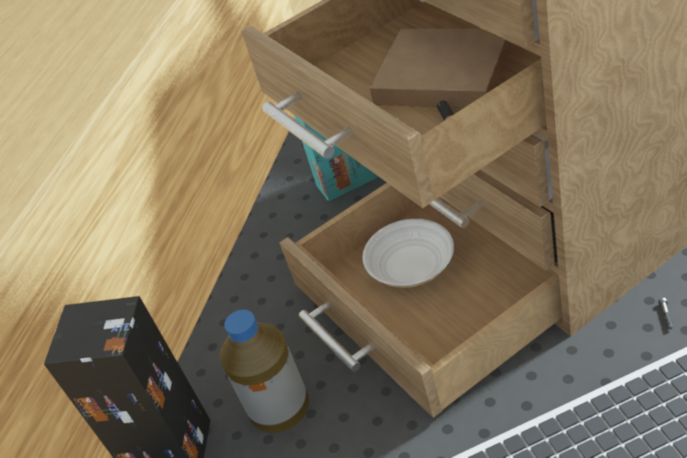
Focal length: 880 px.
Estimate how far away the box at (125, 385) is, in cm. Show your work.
Real size ≈ 10.2 cm
Edges: (79, 412), (174, 358)
Size in the image = √((174 − 79)² + (412 − 358)²) = 109 px
Distance = focal length × real size / size in the image = 880 × 10.2 / 109 = 82.3 cm
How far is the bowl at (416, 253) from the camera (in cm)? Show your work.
Real size ≈ 10.5 cm
Edges: (363, 253), (452, 253)
Size in the image = 452 − 363 = 89 px
Distance = focal length × real size / size in the image = 880 × 10.5 / 89 = 103.8 cm
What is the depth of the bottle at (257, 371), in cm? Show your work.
Real size ≈ 6.6 cm
Edges: (232, 385), (291, 355)
Size in the image = √((291 − 232)² + (385 − 355)²) = 66 px
Distance = focal length × real size / size in the image = 880 × 6.6 / 66 = 88.0 cm
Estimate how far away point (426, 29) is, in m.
0.872
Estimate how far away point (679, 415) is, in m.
0.824
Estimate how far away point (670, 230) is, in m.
0.948
